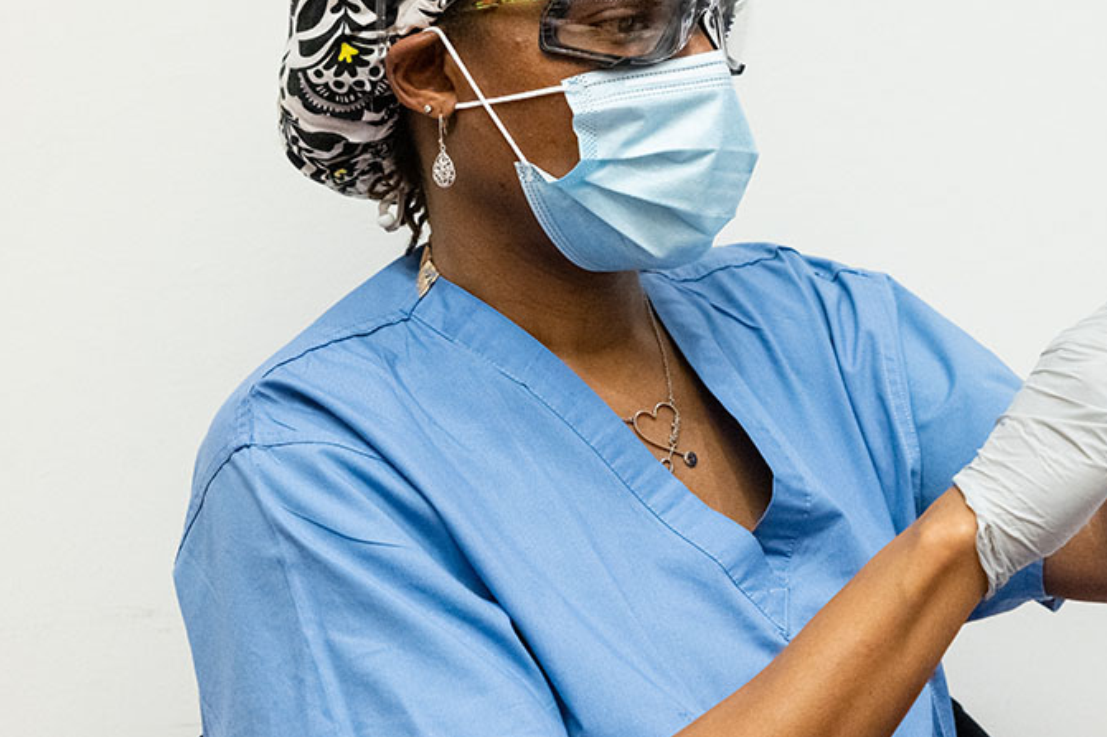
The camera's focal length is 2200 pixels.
[request] Checking: how far is the blue surgical mask @ 640,162 from my camera right now?
[reply] 42.3 in
[request] Depth estimate for the safety glasses @ 632,14, please.
[reply] 42.5 in
[request] How far is point 147,576 from where the picture was taken?
[reply] 53.7 in
